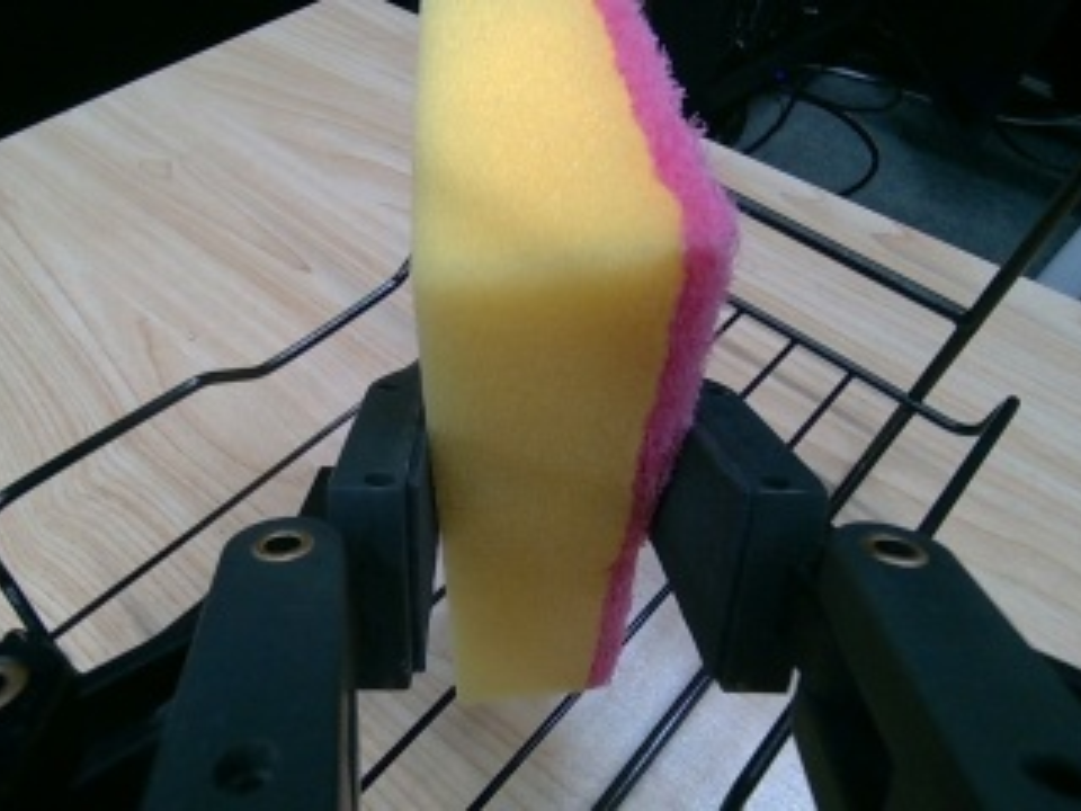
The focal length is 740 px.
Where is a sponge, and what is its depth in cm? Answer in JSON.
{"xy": [572, 214], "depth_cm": 5.7}
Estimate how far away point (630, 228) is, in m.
0.055
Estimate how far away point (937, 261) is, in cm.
27.9
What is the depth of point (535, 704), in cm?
18.0
